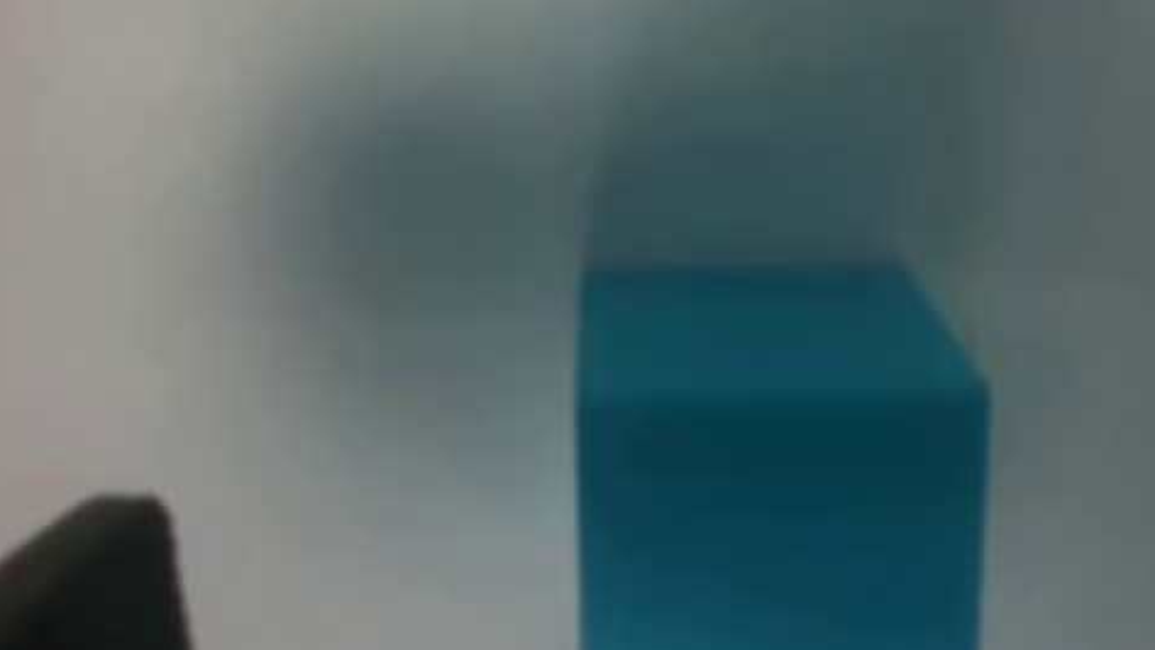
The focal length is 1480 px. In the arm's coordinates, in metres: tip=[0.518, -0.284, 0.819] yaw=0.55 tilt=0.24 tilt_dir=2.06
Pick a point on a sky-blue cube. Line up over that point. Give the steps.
Sky-blue cube: pixel (777, 465)
Going straight down, the gripper lands at: (712, 463)
Error right in the picture ~ 0.007 m
Error up in the picture ~ -0.001 m
Picture right, in the arm's axes = (cos(yaw), sin(yaw)) = (cos(0.55), sin(0.55)) = (0.853, 0.523)
Picture up, in the arm's axes = (-sin(yaw), cos(yaw)) = (-0.523, 0.853)
Move = error right * picture right + error up * picture up = 0.007 * (0.853, 0.523) + (-0.001) * (-0.523, 0.853) = (0.006, 0.003) m
Goal = tip + move = (0.518, -0.284) + (0.006, 0.003) = (0.524, -0.281) m
Distance to move = sqrt(0.006**2 + 0.003**2) = 0.007 m
Lined up to begin with (within 0.02 m)? 0.007 < 0.02, so yes
